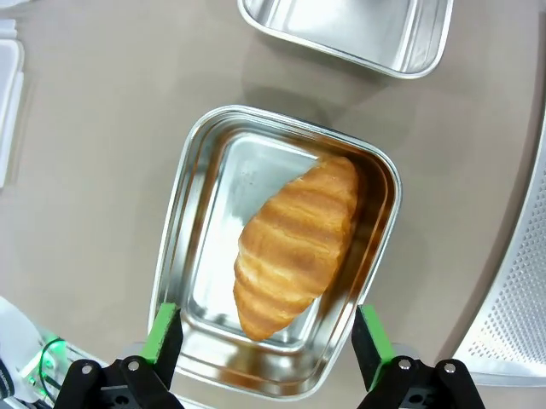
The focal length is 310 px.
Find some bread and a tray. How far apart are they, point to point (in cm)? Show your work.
Bread: pixel (294, 242), depth ~ 18.5 cm
Tray: pixel (243, 151), depth ~ 21.4 cm
Gap in the image plane ~ 7.0 cm
Depth gap = 21.4 - 18.5 = 2.9 cm
Distance = sqrt(gap in the image plane**2 + depth gap**2) = sqrt(7.0**2 + 2.9**2) = 7.6 cm
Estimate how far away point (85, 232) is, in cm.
24.4
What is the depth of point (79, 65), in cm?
21.1
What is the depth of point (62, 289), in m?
0.26
